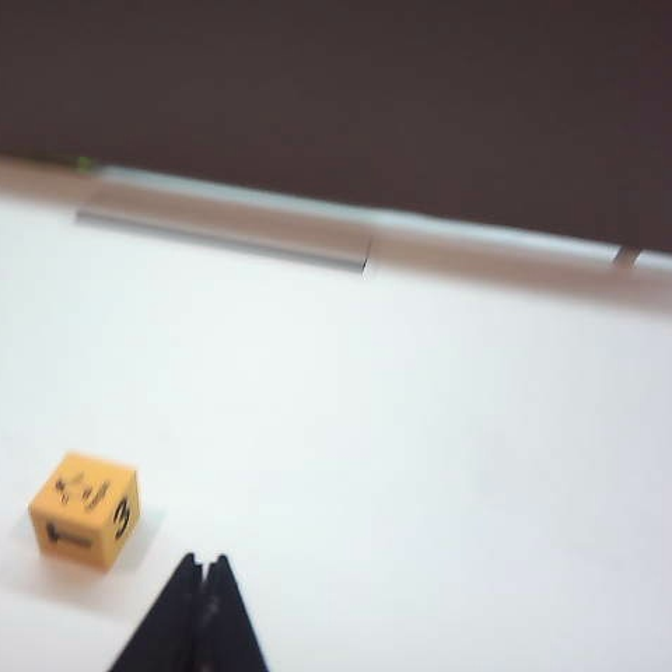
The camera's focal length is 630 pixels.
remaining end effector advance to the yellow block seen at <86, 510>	21 cm
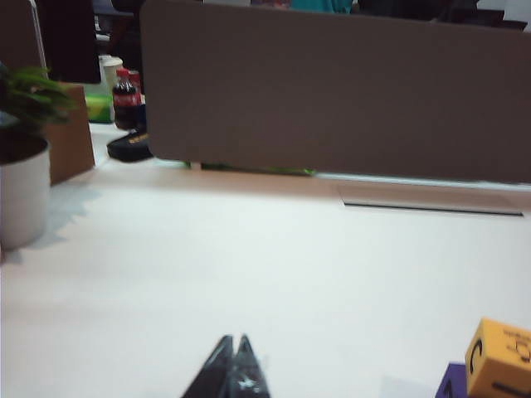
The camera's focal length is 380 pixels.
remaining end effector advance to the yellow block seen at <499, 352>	14 cm
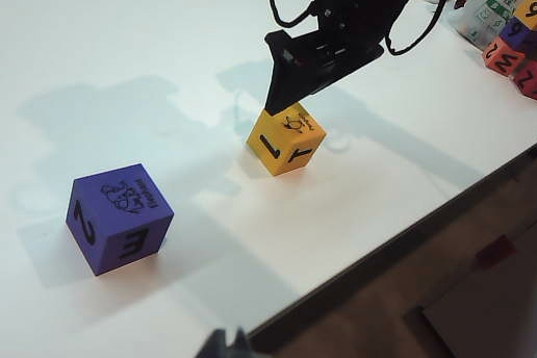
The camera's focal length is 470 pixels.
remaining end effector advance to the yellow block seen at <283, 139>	34 cm
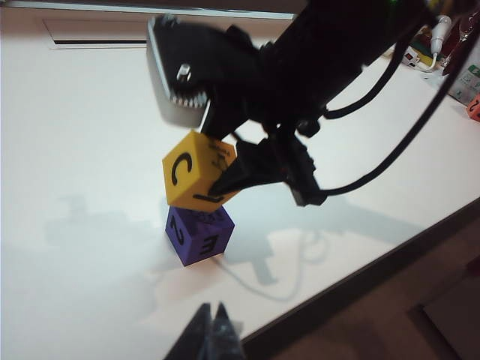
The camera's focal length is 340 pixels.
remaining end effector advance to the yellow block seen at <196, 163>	19 cm
